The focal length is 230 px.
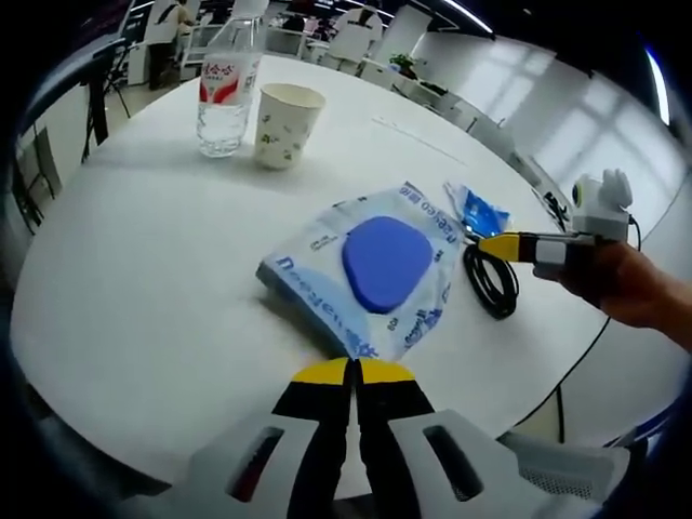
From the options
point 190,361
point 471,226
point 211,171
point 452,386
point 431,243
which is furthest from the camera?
point 471,226

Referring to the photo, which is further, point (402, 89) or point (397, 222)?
point (402, 89)

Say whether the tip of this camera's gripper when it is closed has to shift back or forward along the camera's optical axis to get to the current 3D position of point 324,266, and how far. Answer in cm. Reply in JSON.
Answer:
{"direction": "forward", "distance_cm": 4.1}

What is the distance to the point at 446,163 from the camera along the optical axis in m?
0.456

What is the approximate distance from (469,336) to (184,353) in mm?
242

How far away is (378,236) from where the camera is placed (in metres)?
0.209

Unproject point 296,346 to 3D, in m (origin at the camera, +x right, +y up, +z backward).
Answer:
(-0.037, -0.057, -0.138)

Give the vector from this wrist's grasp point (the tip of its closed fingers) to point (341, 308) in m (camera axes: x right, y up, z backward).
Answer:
(-0.006, 0.017, -0.026)

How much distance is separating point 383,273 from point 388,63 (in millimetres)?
3754

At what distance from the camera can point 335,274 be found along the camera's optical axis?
0.550ft

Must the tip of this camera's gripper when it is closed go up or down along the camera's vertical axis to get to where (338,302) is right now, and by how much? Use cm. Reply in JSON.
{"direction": "up", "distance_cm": 2.1}

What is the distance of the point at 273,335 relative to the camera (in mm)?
136

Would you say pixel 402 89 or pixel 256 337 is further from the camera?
pixel 402 89

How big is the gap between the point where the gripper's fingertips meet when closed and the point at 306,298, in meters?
0.039

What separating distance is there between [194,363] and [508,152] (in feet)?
6.904

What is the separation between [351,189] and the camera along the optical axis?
252mm

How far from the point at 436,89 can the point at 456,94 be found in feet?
3.116

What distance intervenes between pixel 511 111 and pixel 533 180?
1292 mm

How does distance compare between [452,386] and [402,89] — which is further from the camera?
[402,89]

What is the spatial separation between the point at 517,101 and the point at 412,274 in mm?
3685

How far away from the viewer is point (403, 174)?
329 mm

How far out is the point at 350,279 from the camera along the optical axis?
172 millimetres

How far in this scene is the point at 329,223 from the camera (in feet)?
0.628

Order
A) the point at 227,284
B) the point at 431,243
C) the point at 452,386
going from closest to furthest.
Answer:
the point at 227,284, the point at 452,386, the point at 431,243

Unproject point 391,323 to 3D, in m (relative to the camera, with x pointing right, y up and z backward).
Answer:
(0.029, -0.049, -0.165)

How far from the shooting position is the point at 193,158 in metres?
0.187

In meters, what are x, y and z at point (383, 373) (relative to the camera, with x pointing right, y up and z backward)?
(0.012, -0.048, -0.087)
